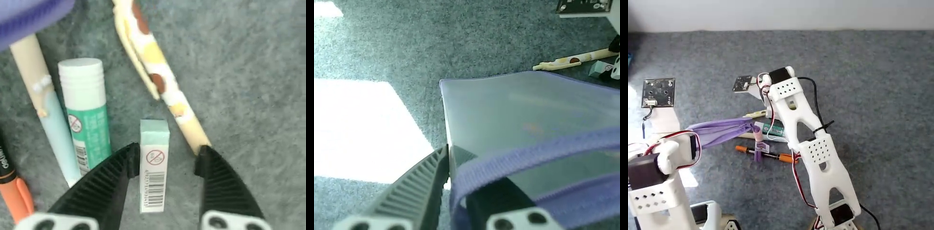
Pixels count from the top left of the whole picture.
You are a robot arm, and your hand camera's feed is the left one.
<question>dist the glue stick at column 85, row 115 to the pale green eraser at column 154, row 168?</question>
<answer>around 47 mm</answer>
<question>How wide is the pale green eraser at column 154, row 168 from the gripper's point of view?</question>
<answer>around 15 mm</answer>
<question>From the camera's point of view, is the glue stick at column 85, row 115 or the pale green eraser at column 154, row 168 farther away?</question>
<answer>the pale green eraser</answer>
